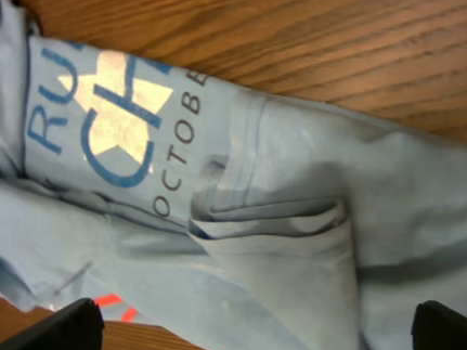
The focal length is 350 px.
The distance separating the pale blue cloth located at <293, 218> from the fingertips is 0.101 metres.
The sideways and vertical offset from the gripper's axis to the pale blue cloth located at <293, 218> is 0.019 metres to the right and 0.023 metres down.
